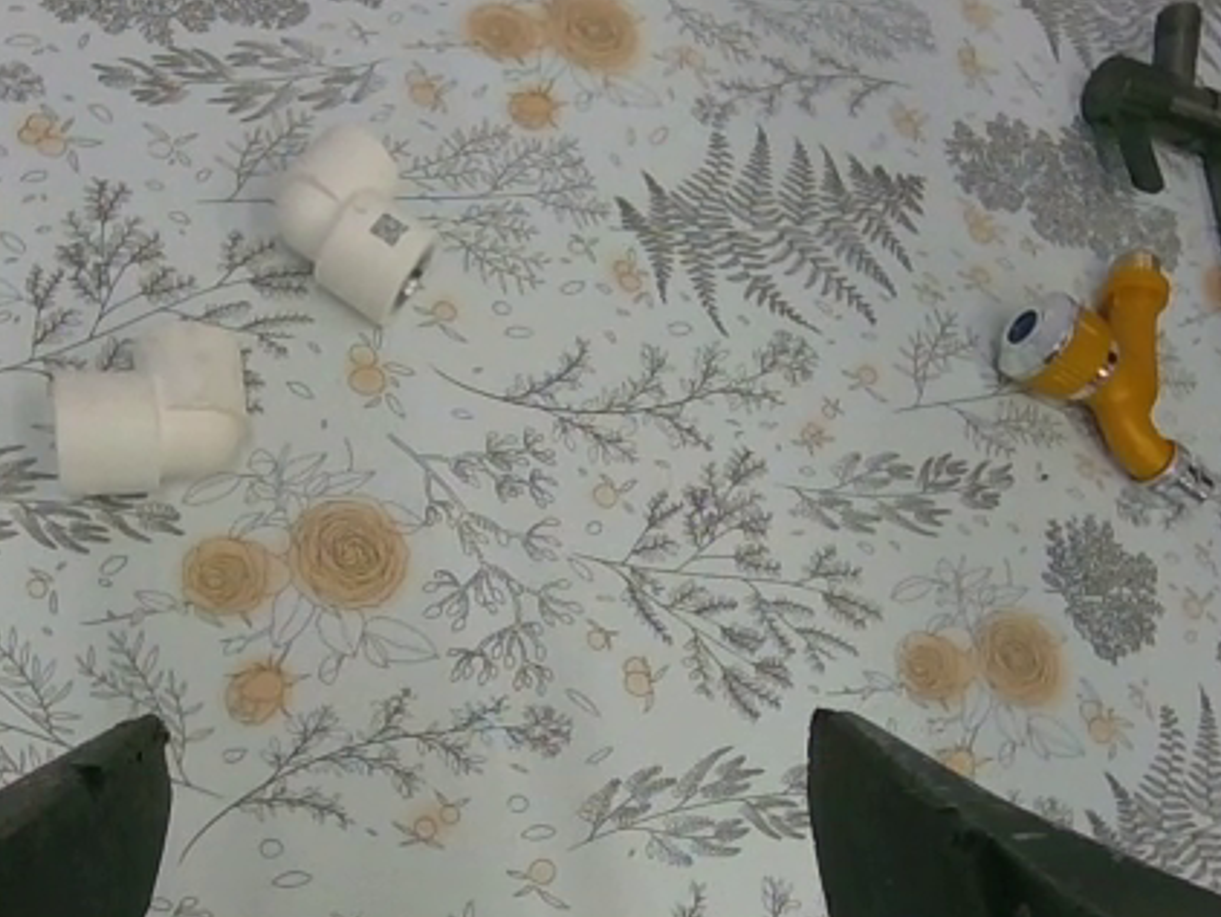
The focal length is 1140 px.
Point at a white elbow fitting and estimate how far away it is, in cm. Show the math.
Position in the image: (339, 215)
Opposite edges: (299, 161), (418, 280)
Size in the image = sqrt((418 - 299)^2 + (280 - 161)^2) = 168 px
Physical size ≈ 5.6 cm
Distance = focal length * physical size / size in the image = 1140 * 5.6 / 168 = 38.0 cm
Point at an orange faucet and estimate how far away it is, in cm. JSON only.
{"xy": [1066, 351], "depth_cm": 45.0}
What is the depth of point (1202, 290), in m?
0.536
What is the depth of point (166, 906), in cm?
32.6
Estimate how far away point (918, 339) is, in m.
0.475
